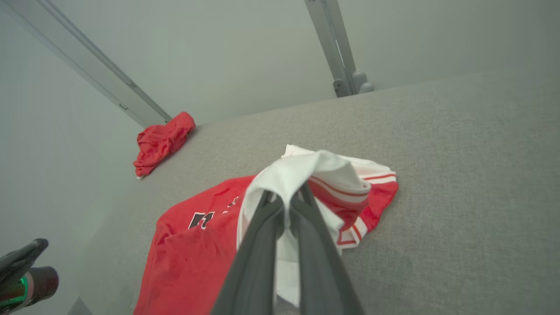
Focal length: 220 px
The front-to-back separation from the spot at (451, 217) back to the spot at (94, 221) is 29.3 inches.
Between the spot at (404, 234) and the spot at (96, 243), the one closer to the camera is the spot at (404, 234).
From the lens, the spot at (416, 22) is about 19.6 inches away.
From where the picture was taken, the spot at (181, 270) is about 10.8 inches away.
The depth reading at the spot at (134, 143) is 43.5 inches.
